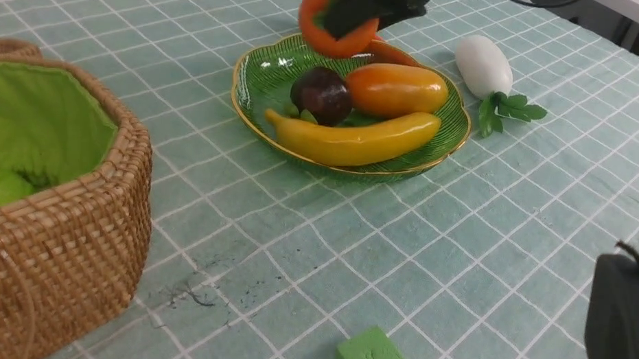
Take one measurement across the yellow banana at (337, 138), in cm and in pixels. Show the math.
Real span ≈ 15.5 cm
Endpoints: (277, 137), (428, 140)
Apparent span = sqrt((428 - 277)^2 + (140 - 137)^2) = 151 px
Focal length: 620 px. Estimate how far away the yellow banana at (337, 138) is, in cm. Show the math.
Depth = focal length * real span / apparent span = 620 * 15.5 / 151 = 63.6 cm
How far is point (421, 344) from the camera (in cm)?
49.3
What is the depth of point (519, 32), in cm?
104.8
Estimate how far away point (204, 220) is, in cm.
54.5
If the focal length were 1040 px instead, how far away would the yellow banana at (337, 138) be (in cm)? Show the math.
Depth = focal length * real span / apparent span = 1040 * 15.5 / 151 = 106.8 cm
